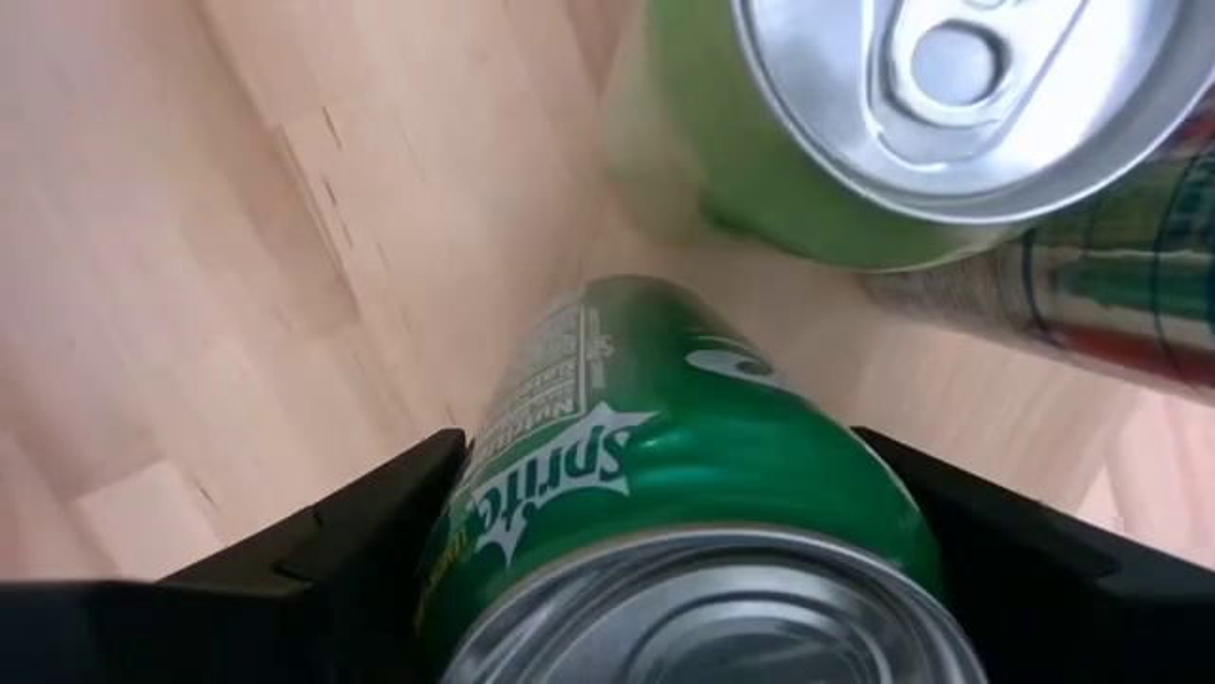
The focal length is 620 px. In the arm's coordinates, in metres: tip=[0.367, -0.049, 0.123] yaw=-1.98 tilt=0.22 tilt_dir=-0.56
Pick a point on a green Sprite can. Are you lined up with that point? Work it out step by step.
Green Sprite can: at (663, 474)
Spot straight below the gripper: (662, 451)
Offset right in the image ≈ -0.005 m
Offset up in the image ≈ 0.012 m (as if seen from straight overhead; perspective puts the point's pixel below the landing spot)
Image right, in the arm's axes = (cos(yaw), sin(yaw)) = (cos(-1.98), sin(-1.98)) = (-0.398, -0.917)
Image up, in the arm's axes = (-sin(yaw), cos(yaw)) = (0.917, -0.398)
Move = offset right · image right + offset up · image up = -0.005 · (-0.398, -0.917) + 0.012 · (0.917, -0.398) = (0.013, 0.000) m
Goal = tip + move = (0.367, -0.049) + (0.013, 0.000) = (0.380, -0.049) m
Distance to move = √(0.013² + 0.000²) = 0.013 m
Lined up (within 0.02 m)? 0.013 < 0.02, so yes
